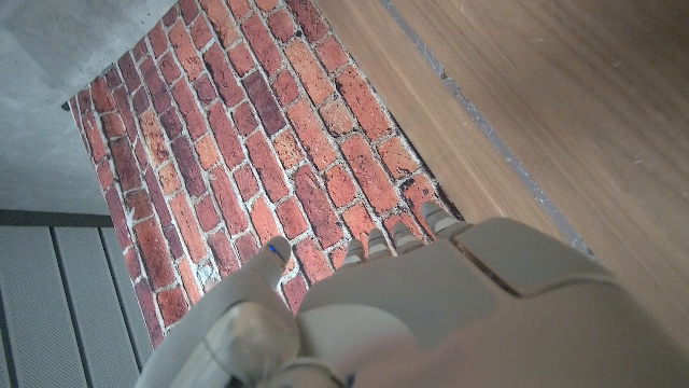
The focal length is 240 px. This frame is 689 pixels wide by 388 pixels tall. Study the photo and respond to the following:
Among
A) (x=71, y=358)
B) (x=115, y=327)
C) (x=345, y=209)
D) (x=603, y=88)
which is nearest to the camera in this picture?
(x=603, y=88)

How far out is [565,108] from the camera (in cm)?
15.8

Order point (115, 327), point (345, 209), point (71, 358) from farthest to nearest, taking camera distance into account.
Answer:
point (115, 327)
point (71, 358)
point (345, 209)

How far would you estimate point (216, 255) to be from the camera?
2.017 feet

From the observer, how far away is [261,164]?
1.987 ft

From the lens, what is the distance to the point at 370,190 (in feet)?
1.74

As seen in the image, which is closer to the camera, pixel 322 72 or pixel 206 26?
pixel 322 72

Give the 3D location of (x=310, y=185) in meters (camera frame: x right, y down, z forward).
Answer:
(-0.067, -0.032, 0.565)

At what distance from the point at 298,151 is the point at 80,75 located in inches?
32.98

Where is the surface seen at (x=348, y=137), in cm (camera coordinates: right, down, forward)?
(2.2, -13.5, 55.9)

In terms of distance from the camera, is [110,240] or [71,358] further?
[110,240]

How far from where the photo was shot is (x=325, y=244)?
21.27 inches

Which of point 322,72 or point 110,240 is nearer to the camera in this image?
point 322,72

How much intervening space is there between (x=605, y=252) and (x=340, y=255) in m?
0.40

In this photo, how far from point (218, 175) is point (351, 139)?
366mm

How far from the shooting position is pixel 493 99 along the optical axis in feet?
0.71

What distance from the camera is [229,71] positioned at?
0.66 meters

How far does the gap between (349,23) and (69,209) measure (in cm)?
168.3

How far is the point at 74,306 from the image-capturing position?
3.704 ft

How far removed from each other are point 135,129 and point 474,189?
0.93 metres

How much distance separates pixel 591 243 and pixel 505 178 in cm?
9.0

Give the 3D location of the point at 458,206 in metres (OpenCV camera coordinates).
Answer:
(0.238, 0.011, 0.479)

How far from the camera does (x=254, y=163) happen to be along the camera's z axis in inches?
24.04
